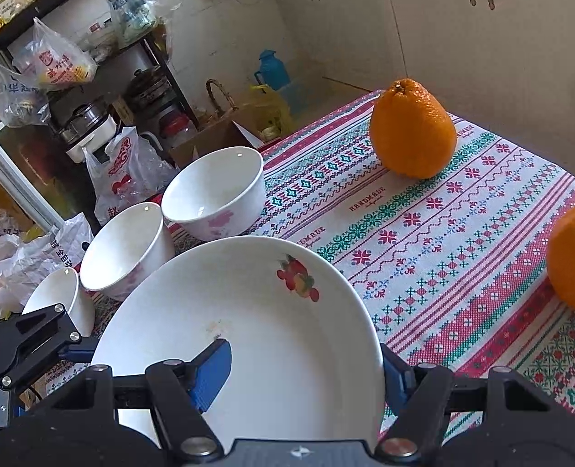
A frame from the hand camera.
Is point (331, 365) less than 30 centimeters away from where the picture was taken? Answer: Yes.
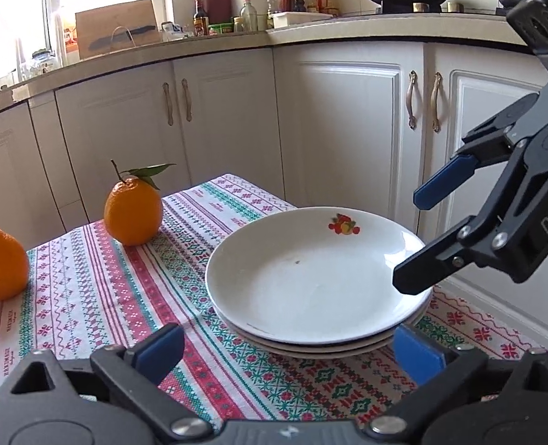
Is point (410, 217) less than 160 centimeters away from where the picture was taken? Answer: Yes.
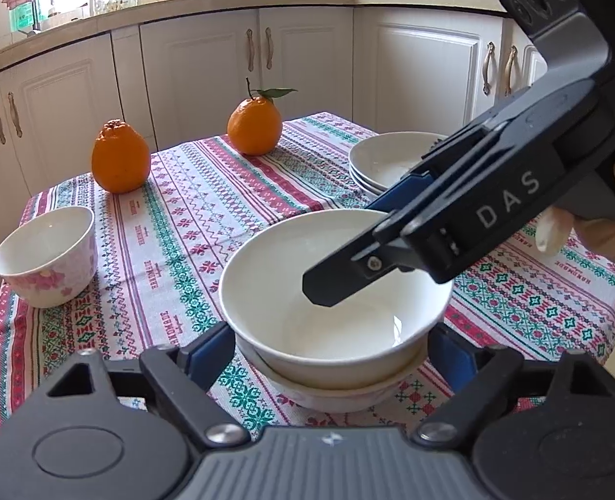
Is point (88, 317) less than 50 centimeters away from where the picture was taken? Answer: Yes.
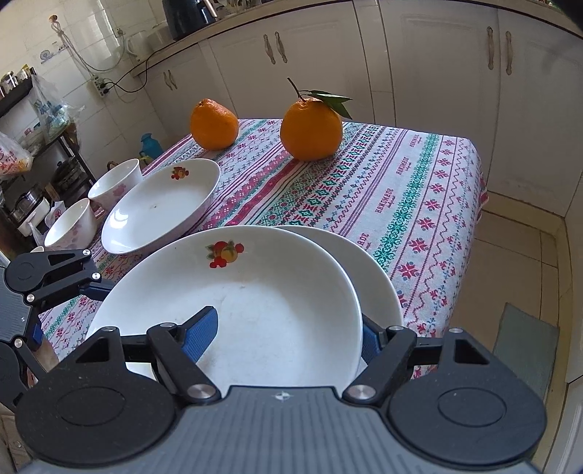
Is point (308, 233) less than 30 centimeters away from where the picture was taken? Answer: Yes.
